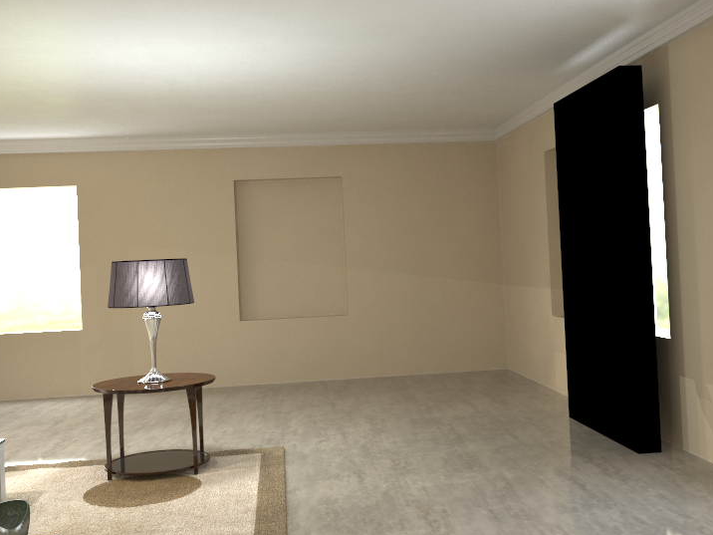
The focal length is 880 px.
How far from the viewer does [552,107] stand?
6715 millimetres

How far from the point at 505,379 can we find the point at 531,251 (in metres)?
1.20

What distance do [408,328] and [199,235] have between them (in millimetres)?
2179

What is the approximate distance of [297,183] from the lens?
858 cm

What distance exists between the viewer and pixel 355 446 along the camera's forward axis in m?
5.41

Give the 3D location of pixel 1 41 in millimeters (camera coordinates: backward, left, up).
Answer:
(-4662, 1864, 1189)

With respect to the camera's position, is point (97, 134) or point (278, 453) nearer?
point (278, 453)

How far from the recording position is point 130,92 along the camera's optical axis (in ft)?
20.1

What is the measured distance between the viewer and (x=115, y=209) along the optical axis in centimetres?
829

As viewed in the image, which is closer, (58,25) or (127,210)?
(58,25)

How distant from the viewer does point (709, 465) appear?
4493mm

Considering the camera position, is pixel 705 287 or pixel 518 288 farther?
pixel 518 288

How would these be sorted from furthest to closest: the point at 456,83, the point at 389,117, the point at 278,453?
the point at 389,117 > the point at 456,83 > the point at 278,453

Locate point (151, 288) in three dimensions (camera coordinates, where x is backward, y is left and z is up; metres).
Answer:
(-4.81, 1.11, -0.11)

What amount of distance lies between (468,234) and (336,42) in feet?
13.0

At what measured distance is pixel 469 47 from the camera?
5179mm

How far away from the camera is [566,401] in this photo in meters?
6.64

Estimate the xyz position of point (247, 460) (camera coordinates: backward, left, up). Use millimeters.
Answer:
(-5121, 625, -1109)

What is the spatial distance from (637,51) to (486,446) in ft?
8.15

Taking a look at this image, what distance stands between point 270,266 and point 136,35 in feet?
13.5

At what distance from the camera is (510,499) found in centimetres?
408

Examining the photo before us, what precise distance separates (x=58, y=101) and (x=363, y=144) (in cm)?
306

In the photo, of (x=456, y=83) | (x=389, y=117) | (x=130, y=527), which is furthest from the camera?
(x=389, y=117)
